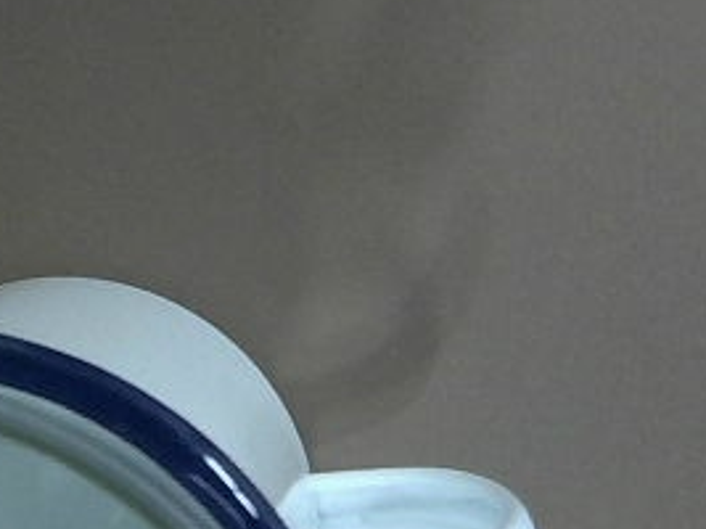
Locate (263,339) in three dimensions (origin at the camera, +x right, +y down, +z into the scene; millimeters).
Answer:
(-18, 15, 244)

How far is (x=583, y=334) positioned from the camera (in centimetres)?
24.5

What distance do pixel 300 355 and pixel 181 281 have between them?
28mm

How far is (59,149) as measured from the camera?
0.24 m

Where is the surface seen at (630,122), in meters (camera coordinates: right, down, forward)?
(0.052, -0.027, 0.241)

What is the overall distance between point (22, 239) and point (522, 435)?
106 mm

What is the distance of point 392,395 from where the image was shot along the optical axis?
246mm

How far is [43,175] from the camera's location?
0.24m

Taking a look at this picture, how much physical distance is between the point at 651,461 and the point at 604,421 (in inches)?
0.46

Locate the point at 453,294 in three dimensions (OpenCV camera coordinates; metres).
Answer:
(0.019, 0.006, 0.244)

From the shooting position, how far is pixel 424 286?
9.59 inches

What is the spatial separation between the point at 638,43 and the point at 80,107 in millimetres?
107

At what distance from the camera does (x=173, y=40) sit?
237 millimetres

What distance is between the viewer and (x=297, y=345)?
9.63 inches

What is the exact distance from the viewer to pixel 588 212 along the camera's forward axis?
0.24 meters

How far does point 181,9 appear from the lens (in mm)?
236

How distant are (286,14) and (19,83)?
55 millimetres
